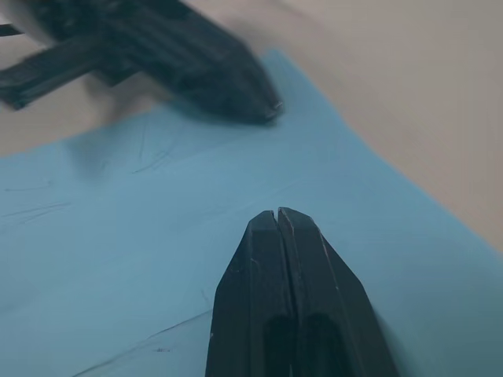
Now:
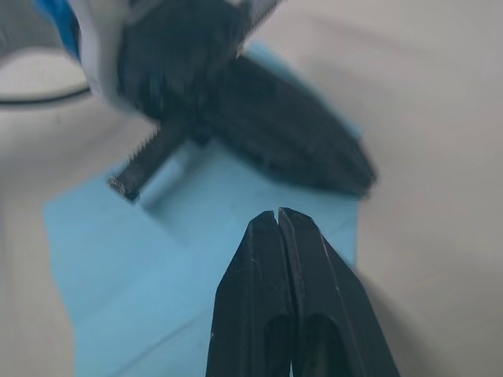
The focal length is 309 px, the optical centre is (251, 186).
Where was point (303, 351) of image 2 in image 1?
on the gripper
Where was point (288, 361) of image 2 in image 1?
on the gripper
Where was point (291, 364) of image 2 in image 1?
on the gripper
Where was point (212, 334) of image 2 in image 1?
on the gripper
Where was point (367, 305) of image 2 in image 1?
on the gripper
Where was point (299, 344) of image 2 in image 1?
on the gripper
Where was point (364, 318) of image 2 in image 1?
on the gripper
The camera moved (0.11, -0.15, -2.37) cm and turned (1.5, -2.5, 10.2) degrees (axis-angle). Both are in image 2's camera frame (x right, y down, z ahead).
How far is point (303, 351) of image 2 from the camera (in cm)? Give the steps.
Match in image 1: it moves with the camera, so can't triangulate
Depth by eye ≈ 5.8 cm
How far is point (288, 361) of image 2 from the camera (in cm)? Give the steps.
Match in image 1: it moves with the camera, so can't triangulate
Depth by eye ≈ 6.0 cm
